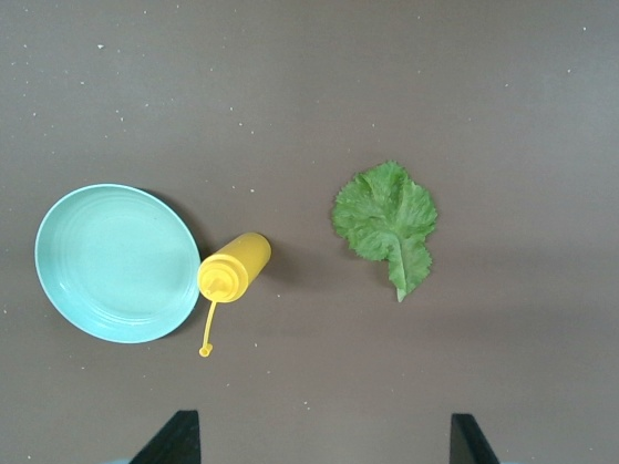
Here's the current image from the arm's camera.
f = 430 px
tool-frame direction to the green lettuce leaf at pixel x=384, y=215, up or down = up
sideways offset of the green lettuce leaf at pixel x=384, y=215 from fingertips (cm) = 4.8 right
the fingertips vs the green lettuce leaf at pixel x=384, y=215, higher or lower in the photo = lower
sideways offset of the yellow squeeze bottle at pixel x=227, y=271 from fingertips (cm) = 10.4 left
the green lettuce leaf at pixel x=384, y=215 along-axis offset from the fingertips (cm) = 36.7
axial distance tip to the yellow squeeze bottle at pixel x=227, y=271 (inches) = 9.0
